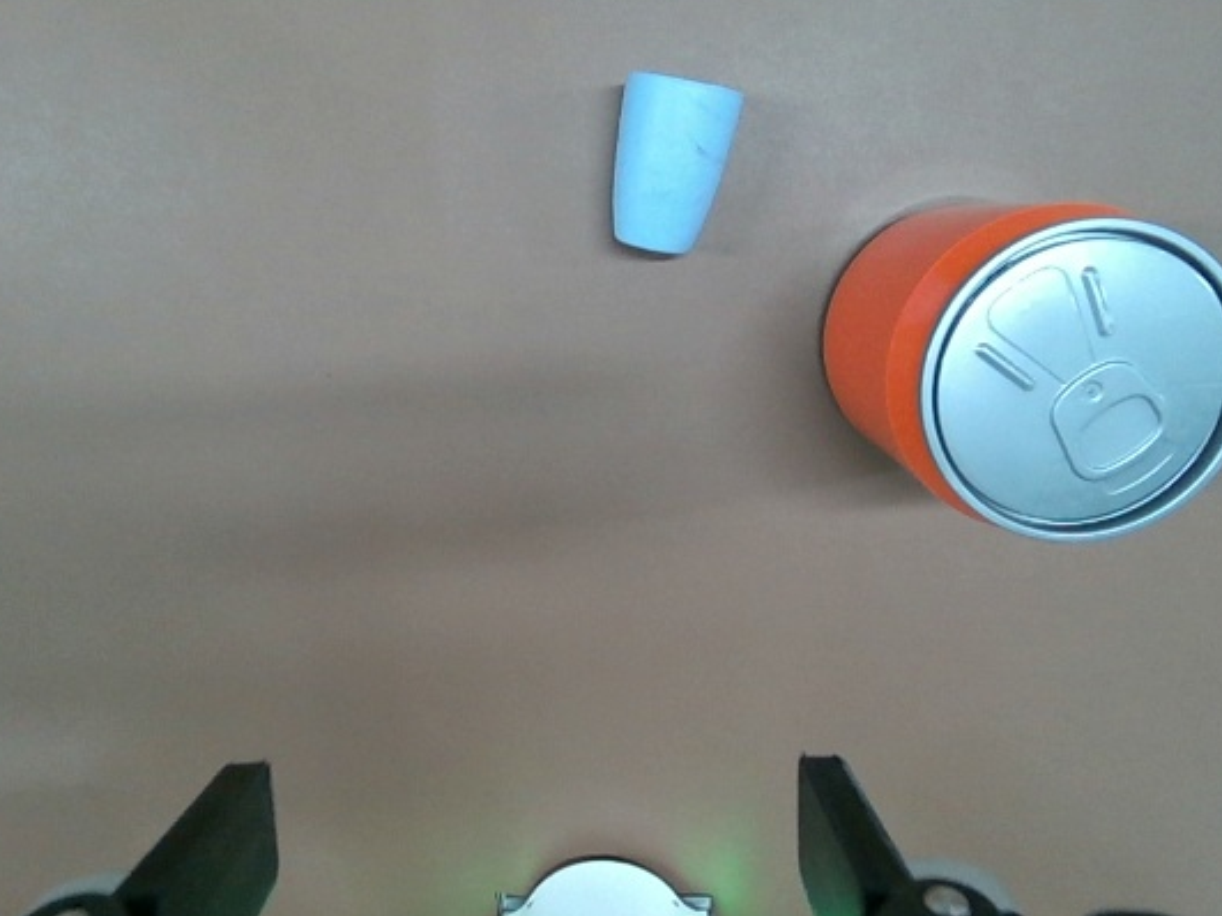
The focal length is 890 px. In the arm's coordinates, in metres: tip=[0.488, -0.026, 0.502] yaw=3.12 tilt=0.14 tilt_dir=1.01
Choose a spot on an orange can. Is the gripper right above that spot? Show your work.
Orange can: pixel (1048, 357)
Going straight down, the gripper lands at: (625, 365)
Gap right in the image ≈ 0.214 m
Gap up in the image ≈ 0.035 m
Image right, in the arm's axes = (cos(yaw), sin(yaw)) = (cos(3.12), sin(3.12)) = (-1.000, 0.022)
Image up, in the arm's axes = (-sin(yaw), cos(yaw)) = (-0.022, -1.000)
Move = gap right × image right + gap up × image up = 0.214 × (-1.000, 0.022) + 0.035 × (-0.022, -1.000) = (-0.215, -0.030) m
Target = tip + move = (0.488, -0.026) + (-0.215, -0.030) = (0.273, -0.056) m
Length of the move = √((-0.215)² + (-0.030)²) = 0.217 m
Lined up (within 0.02 m)? 0.217 ≥ 0.02, so no
